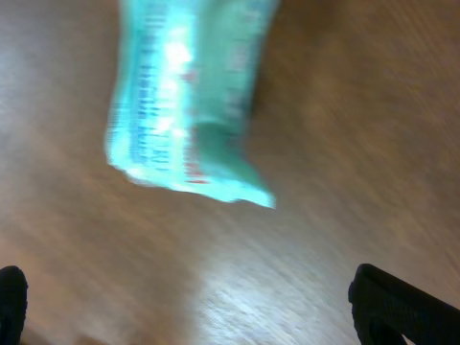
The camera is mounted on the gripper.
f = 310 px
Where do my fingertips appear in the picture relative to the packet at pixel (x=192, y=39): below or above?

Below.

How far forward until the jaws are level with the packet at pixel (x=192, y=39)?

About 38mm.

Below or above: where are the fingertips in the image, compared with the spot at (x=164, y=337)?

Above.

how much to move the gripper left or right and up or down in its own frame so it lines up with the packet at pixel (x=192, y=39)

Left by 2mm, up by 67mm.

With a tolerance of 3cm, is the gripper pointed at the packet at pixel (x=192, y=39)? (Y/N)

N.

